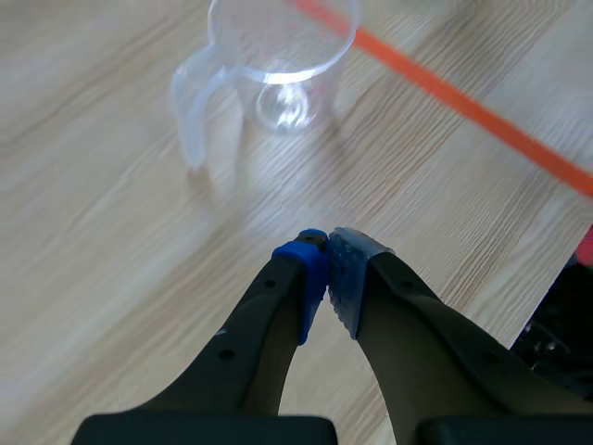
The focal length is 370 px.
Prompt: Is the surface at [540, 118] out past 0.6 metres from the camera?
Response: no

